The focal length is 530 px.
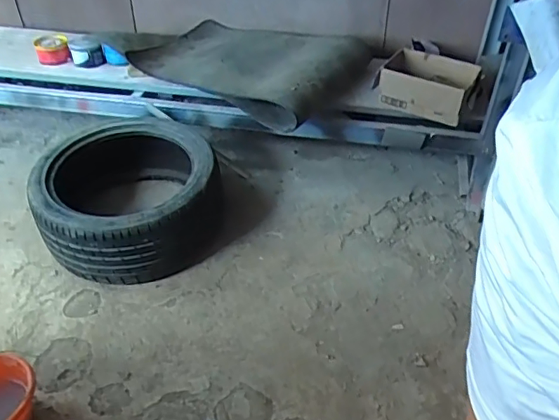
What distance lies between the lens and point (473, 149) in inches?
70.46

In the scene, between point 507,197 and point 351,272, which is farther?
point 351,272

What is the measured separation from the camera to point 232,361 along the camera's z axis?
1.515 m

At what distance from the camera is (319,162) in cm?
209.8

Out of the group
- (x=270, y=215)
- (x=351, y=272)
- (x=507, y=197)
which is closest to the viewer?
(x=507, y=197)

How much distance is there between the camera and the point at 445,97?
1.695 m

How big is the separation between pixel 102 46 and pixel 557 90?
196.0 cm

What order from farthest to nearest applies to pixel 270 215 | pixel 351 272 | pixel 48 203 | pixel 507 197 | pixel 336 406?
1. pixel 270 215
2. pixel 351 272
3. pixel 48 203
4. pixel 336 406
5. pixel 507 197

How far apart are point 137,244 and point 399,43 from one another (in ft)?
4.011

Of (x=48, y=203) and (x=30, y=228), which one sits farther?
(x=30, y=228)

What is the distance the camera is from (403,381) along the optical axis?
4.870ft

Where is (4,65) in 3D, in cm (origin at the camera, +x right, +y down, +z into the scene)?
(-101.5, -53.3, 197.6)

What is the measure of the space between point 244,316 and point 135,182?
2.473 feet

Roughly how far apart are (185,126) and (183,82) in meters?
0.162

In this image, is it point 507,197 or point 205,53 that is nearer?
point 507,197

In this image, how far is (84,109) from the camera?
1.984 meters

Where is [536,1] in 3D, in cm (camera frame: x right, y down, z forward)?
(65.1, -53.0, 134.2)

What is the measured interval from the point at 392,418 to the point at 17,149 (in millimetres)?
1762

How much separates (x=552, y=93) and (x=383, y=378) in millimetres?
1375

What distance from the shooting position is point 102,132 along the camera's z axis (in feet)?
6.126

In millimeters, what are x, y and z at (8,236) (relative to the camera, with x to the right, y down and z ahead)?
(-949, 92, 1872)

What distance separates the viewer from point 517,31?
136.7 centimetres

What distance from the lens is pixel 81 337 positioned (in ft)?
5.122
